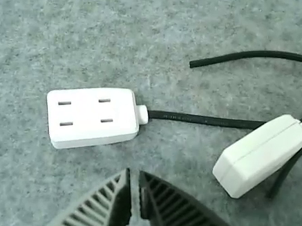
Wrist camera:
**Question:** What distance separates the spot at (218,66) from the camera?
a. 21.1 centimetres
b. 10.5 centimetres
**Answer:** a.

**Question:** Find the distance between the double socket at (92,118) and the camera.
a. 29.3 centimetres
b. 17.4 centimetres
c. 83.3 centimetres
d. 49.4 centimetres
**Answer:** b.

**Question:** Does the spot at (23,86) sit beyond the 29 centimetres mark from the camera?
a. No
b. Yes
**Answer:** a.

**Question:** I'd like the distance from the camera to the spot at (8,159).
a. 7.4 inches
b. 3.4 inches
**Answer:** a.

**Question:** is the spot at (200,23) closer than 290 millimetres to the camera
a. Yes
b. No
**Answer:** a.

